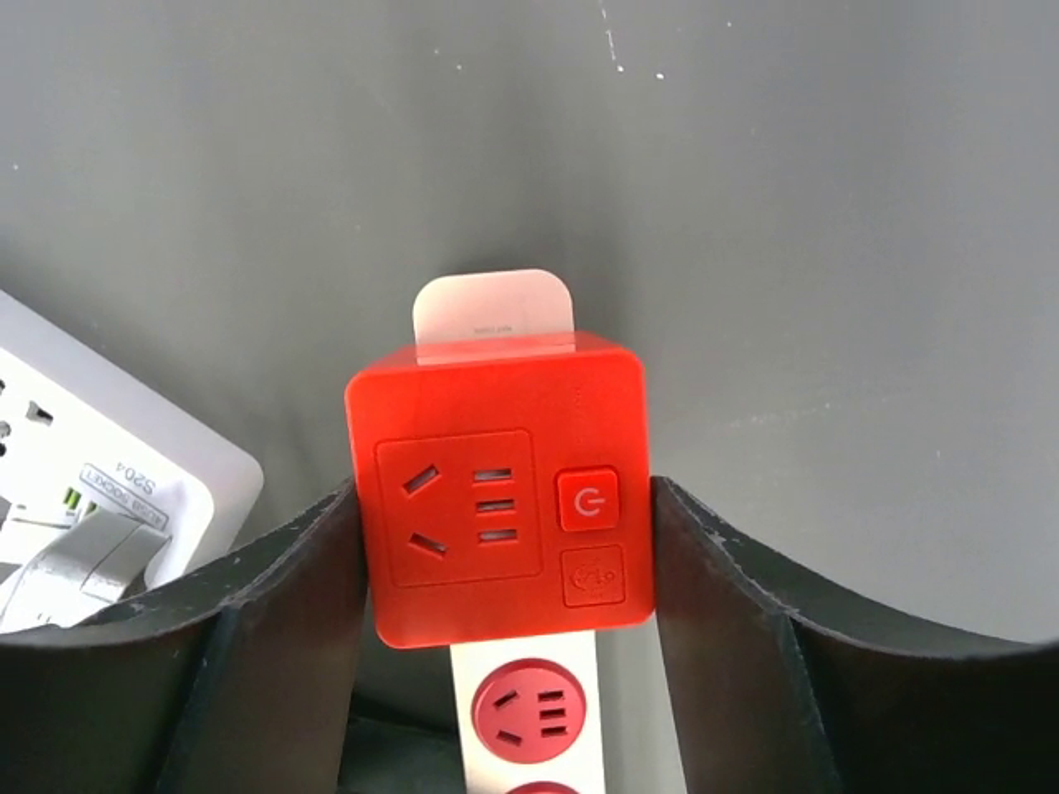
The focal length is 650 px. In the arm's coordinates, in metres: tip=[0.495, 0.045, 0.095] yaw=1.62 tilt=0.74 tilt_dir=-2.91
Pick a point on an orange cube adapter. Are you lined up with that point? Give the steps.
Orange cube adapter: at (502, 447)
Spot straight below the gripper: (513, 490)
Offset right in the image ~ 0.002 m
Offset up in the image ~ 0.015 m
Image right, in the arm's axes = (cos(yaw), sin(yaw)) = (cos(1.62), sin(1.62)) = (-0.049, 0.999)
Image up, in the arm's axes = (-sin(yaw), cos(yaw)) = (-0.999, -0.049)
Move = offset right * image right + offset up * image up = 0.002 * (-0.049, 0.999) + 0.015 * (-0.999, -0.049) = (-0.015, 0.001) m
Target = tip + move = (0.495, 0.045) + (-0.015, 0.001) = (0.480, 0.046) m
Length of the move = sqrt((-0.015)**2 + 0.001**2) = 0.015 m
Lined up (within 0.02 m)? 0.015 < 0.02, so yes
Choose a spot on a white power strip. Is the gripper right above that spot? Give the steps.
White power strip: at (90, 439)
Spot straight below the gripper: (513, 490)
Offset right in the image ~ -0.151 m
Offset up in the image ~ -0.003 m
Image right, in the arm's axes = (cos(yaw), sin(yaw)) = (cos(1.62), sin(1.62)) = (-0.049, 0.999)
Image up, in the arm's axes = (-sin(yaw), cos(yaw)) = (-0.999, -0.049)
Move = offset right * image right + offset up * image up = -0.151 * (-0.049, 0.999) + (-0.003) * (-0.999, -0.049) = (0.010, -0.151) m
Target = tip + move = (0.495, 0.045) + (0.010, -0.151) = (0.505, -0.106) m
Length of the move = sqrt(0.010**2 + (-0.151)**2) = 0.151 m
Lined up (within 0.02 m)? 0.151 >= 0.02, so no
